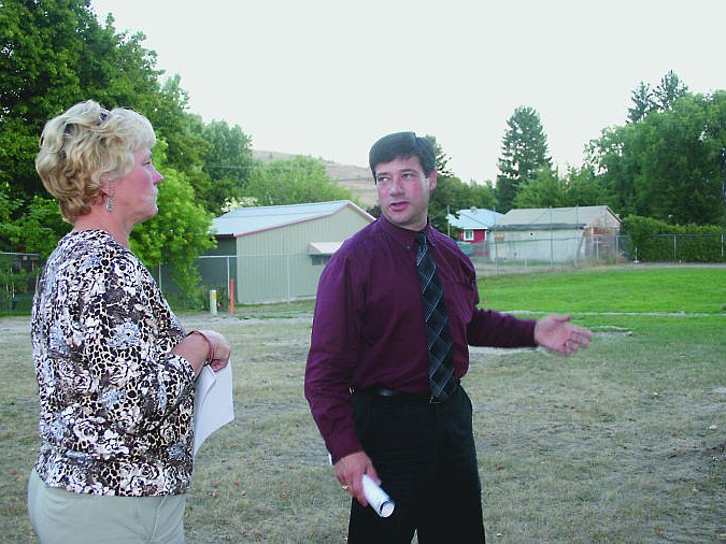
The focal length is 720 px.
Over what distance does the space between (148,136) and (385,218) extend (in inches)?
46.8

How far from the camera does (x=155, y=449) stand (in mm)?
2062

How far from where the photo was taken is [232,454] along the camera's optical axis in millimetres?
6566

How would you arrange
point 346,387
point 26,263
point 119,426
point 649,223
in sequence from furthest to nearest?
1. point 649,223
2. point 26,263
3. point 346,387
4. point 119,426

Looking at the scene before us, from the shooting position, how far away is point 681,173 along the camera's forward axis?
5928cm

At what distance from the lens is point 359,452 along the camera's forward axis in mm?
2745

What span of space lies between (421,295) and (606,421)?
526cm

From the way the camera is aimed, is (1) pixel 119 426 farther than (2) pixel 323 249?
No

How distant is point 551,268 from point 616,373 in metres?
32.5

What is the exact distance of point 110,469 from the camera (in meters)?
2.00

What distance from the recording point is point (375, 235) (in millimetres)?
3084

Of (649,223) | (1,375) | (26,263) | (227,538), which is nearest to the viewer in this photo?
(227,538)

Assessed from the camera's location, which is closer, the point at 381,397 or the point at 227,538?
the point at 381,397

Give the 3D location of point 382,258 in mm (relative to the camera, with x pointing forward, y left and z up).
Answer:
(2995, -80, 56)

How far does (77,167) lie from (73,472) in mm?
876

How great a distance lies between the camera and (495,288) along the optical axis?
31.0 meters

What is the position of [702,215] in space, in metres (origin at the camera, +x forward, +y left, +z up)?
(58.88, -27.39, 4.55)

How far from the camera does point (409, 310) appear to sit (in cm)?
294

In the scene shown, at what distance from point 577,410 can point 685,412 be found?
110 cm

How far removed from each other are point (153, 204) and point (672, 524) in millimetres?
4125

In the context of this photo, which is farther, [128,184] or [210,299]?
[210,299]

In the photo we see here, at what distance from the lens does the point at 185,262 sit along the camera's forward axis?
26.6 metres

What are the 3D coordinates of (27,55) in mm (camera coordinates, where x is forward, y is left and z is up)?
(25956, 12205, 7882)
